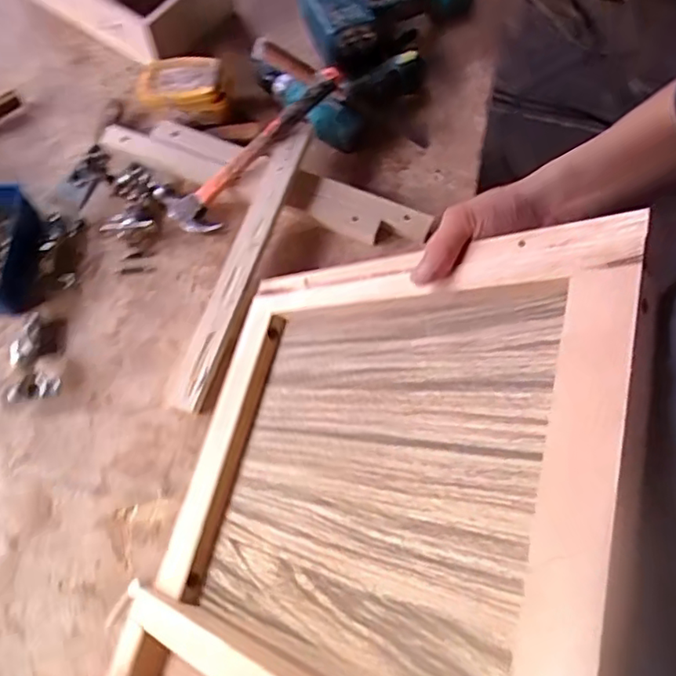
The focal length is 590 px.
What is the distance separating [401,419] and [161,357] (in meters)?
0.367

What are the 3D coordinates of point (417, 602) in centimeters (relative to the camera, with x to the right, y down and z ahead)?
(4.7, 15.4, 35.2)

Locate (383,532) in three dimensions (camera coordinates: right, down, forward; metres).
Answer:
(0.030, 0.127, 0.392)

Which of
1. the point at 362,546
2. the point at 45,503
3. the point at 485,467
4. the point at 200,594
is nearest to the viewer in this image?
the point at 485,467

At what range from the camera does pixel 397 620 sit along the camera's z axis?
0.357m

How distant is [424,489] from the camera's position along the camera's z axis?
38.2cm

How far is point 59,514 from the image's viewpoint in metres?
0.619

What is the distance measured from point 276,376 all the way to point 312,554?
0.175 m

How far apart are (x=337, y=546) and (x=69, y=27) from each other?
85.9cm

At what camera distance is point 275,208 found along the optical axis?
69.9 cm

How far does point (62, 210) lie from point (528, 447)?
2.118 feet

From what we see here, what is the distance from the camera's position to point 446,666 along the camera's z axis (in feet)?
1.066

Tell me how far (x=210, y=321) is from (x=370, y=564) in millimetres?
356

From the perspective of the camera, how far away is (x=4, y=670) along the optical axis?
569 millimetres

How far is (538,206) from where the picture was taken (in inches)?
16.44

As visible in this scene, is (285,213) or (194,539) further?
(285,213)

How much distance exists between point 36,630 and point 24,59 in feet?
2.456

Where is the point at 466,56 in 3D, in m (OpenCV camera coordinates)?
(0.185, -0.406, 0.830)

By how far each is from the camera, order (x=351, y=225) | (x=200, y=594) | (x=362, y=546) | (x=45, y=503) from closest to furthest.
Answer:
(x=362, y=546), (x=200, y=594), (x=45, y=503), (x=351, y=225)

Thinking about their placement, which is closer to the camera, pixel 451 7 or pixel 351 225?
pixel 351 225

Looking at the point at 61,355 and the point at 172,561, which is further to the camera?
the point at 61,355

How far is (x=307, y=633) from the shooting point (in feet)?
1.322

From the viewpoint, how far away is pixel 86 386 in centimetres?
66.7
